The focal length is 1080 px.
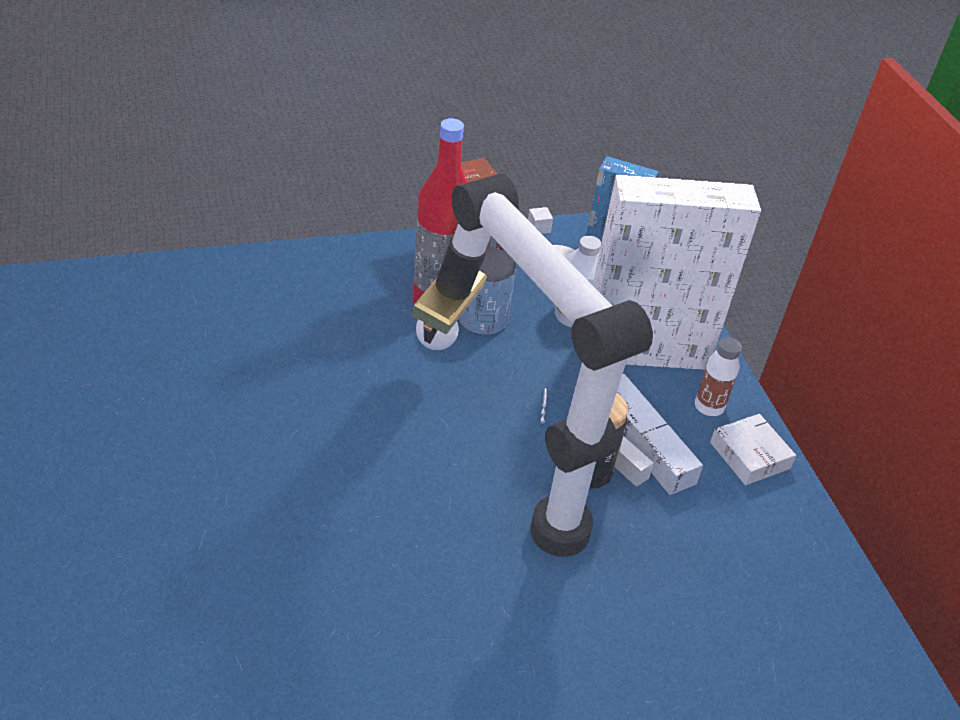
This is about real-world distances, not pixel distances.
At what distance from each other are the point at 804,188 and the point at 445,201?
2368mm

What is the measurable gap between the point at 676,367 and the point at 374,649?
0.623 m

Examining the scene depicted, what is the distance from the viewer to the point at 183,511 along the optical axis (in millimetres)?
1300

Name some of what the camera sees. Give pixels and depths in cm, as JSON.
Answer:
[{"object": "box", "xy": [752, 449], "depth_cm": 141.9}]

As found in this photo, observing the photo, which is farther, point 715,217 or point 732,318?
point 732,318

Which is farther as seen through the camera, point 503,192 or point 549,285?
point 503,192

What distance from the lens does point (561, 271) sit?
114.0 centimetres

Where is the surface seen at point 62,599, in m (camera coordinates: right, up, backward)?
(-0.462, -0.265, -1.200)

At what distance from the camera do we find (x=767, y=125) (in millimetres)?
3791

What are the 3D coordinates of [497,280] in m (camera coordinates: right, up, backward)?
(0.024, 0.110, -1.498)

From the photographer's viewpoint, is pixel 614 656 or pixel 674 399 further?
pixel 674 399

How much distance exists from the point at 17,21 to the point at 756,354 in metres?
2.813

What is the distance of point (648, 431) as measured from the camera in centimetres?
141.0

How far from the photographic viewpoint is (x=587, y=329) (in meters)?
1.066

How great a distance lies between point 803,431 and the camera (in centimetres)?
213.3

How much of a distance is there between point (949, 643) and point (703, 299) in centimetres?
78.0

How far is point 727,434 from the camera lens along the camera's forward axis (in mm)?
1434

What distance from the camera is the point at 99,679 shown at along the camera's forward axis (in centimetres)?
113.6
